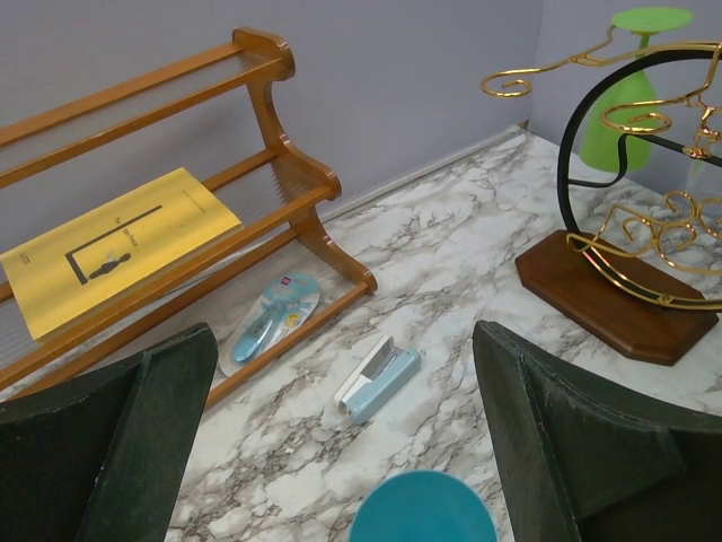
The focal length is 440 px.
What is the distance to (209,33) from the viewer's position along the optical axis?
1.665 ft

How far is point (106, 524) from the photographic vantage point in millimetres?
86

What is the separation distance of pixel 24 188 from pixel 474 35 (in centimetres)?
65.8

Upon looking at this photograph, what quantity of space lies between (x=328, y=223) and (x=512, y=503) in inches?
24.64

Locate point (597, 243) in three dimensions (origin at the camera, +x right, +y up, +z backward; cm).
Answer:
(28.4, 4.1, -53.8)

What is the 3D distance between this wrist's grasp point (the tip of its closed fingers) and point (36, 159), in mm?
341

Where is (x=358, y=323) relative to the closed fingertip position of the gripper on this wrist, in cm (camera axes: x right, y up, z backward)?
(-0.2, -4.0, -41.3)

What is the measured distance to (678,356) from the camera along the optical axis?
0.467 metres

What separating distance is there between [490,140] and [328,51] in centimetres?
37.0

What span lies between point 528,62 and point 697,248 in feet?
1.424

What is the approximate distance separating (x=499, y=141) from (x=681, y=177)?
0.974 ft

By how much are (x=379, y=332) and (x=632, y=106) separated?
38.6cm

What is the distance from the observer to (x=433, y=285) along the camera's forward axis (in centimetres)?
59.2

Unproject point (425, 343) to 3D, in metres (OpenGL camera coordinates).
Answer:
(0.072, -0.080, -0.528)

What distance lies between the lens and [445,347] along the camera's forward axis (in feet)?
1.709

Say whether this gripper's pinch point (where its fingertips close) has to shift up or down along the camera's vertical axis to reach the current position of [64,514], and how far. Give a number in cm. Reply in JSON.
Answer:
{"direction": "down", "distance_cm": 2.2}

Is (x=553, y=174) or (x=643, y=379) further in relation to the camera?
(x=553, y=174)

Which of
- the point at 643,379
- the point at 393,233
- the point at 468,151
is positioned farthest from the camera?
the point at 468,151

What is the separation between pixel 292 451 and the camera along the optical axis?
456mm

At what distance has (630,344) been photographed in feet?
1.561

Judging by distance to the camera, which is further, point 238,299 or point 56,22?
point 238,299

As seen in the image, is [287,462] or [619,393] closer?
[619,393]

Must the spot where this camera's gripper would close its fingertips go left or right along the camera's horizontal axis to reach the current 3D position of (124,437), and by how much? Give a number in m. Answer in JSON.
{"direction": "left", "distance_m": 0.043}

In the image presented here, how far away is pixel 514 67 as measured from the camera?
78.8cm

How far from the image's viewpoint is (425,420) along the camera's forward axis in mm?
461

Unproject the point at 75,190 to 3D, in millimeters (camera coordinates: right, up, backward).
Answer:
(-344, 103, -520)

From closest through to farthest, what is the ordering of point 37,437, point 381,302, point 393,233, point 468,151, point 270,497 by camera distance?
point 37,437
point 270,497
point 381,302
point 393,233
point 468,151
